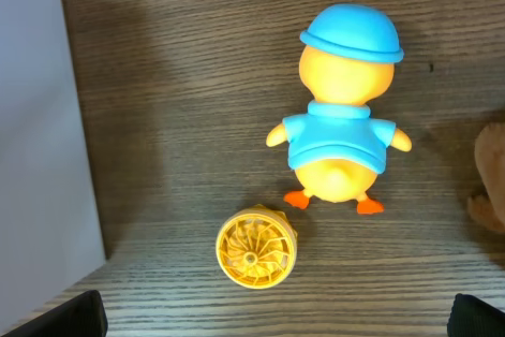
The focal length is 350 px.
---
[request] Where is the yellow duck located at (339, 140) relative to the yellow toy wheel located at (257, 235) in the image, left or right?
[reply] right
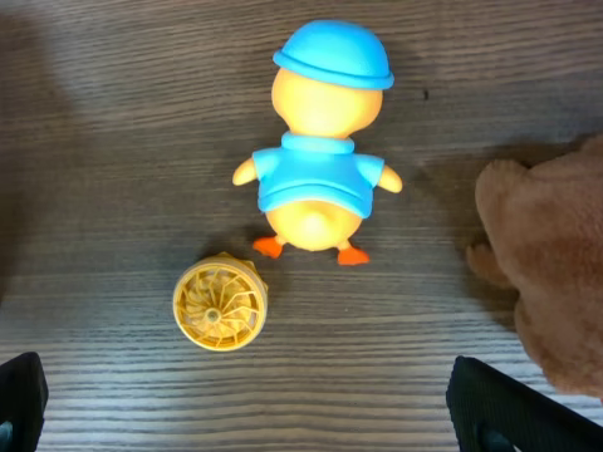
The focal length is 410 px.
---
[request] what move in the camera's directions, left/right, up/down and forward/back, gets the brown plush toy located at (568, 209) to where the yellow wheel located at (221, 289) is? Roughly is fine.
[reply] left by 13 cm / down by 4 cm / forward by 7 cm
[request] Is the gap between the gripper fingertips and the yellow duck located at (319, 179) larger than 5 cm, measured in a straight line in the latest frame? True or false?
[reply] true
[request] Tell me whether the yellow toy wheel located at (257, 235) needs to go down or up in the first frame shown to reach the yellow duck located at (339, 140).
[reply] up
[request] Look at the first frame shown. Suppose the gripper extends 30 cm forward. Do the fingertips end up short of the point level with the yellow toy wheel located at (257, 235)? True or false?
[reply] false
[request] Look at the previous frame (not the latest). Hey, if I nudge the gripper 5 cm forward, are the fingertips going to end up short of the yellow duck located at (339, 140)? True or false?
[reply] true
